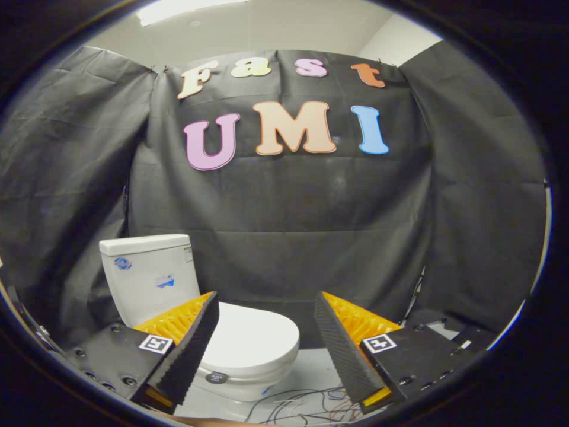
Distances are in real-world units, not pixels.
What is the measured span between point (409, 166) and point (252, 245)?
0.89 metres

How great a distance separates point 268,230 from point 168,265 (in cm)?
44.5

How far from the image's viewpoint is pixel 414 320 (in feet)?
2.71

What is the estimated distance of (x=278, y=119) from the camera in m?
0.78

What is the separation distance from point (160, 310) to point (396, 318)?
4.037 ft

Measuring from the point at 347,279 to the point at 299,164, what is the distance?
645 millimetres

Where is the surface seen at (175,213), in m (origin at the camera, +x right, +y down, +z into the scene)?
(-0.524, -0.003, 0.836)

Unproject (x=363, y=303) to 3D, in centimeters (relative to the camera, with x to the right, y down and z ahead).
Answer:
(41.9, 52.4, 84.7)

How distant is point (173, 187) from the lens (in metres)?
0.84

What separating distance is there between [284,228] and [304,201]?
0.513 ft

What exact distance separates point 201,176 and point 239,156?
21.1 centimetres

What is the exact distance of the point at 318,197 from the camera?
826mm

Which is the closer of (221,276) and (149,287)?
(149,287)

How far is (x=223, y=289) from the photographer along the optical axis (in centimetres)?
85.0

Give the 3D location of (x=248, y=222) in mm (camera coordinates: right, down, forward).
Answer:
(-159, 45, 836)

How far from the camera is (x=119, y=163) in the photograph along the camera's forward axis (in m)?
0.70

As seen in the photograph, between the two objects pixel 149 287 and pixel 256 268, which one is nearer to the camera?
pixel 149 287

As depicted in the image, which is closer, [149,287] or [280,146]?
[149,287]

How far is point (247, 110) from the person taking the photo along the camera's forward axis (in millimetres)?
788

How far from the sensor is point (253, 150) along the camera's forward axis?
0.81 m

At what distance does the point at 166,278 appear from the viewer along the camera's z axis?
0.55m
